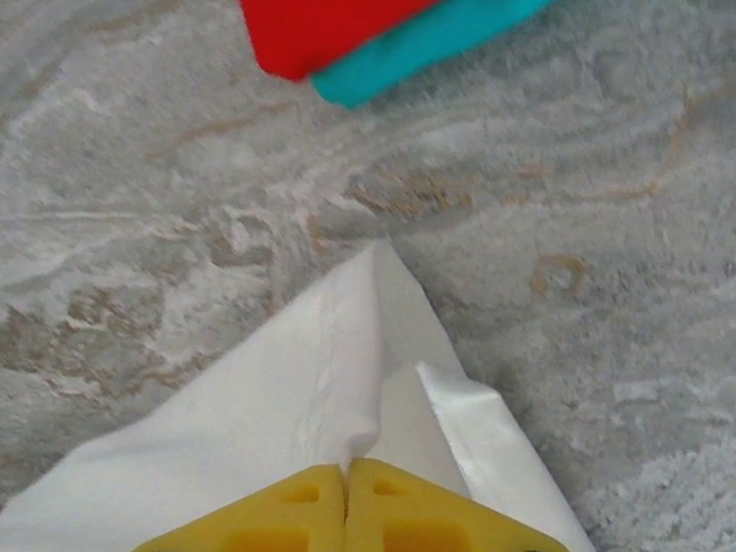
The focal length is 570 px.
Seen from the camera, the teal shirt at pixel (482, 18) lies at a depth of 0.147 meters.
Checking pixel (389, 182) against pixel (83, 317), the one with less depth is pixel (389, 182).
The Euclidean distance from the teal shirt at pixel (482, 18) to pixel (389, 182) measures 0.053 meters.
In camera coordinates, pixel (540, 389) has a depth of 0.159 meters.
The segment joining pixel (265, 393) and pixel (28, 457) has a length of 0.128 meters.
